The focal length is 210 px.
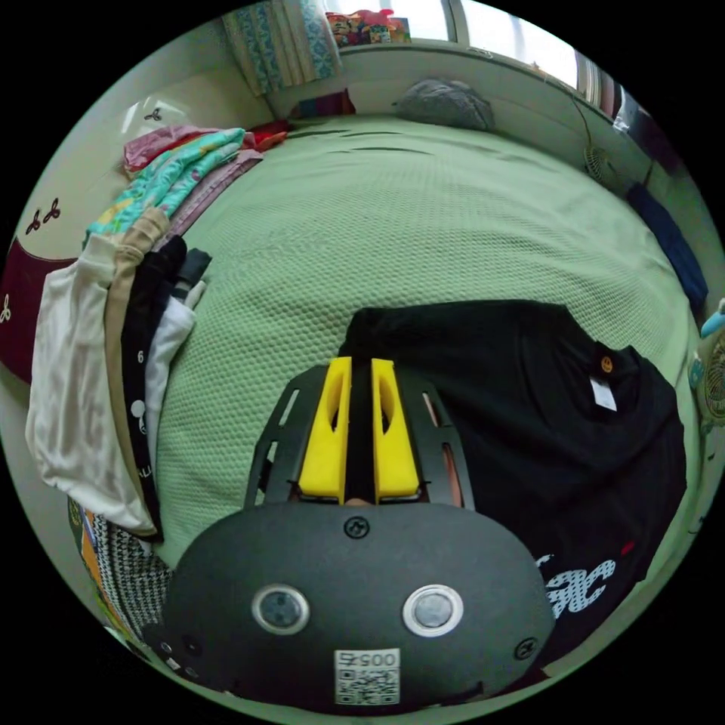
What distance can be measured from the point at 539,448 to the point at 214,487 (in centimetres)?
28.3

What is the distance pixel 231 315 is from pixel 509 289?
0.288 meters

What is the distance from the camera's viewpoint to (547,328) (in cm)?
14.9

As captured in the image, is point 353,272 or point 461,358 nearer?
point 461,358

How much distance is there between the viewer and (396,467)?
0.066m

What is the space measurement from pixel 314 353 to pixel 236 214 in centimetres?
37.3

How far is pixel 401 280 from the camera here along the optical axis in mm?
186

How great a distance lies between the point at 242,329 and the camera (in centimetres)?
19.2

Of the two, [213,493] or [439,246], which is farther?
[439,246]

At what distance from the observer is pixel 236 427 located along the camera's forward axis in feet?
0.540

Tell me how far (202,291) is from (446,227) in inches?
12.60

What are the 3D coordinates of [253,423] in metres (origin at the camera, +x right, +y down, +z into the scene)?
(-0.091, 0.047, 0.164)

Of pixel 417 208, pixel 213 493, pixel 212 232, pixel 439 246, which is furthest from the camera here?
pixel 212 232

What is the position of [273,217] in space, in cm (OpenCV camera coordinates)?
(-13.7, -23.7, 26.8)

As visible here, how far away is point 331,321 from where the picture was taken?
0.180 m

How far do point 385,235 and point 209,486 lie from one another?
0.321 m

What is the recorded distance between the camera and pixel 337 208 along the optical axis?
246 mm

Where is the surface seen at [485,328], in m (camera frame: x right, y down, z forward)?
(0.105, -0.033, 0.158)

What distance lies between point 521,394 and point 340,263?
8.13 inches

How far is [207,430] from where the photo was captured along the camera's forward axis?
0.168 metres

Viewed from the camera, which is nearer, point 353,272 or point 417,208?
point 353,272

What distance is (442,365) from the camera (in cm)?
15.7

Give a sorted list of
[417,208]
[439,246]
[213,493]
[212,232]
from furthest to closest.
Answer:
[212,232], [417,208], [439,246], [213,493]
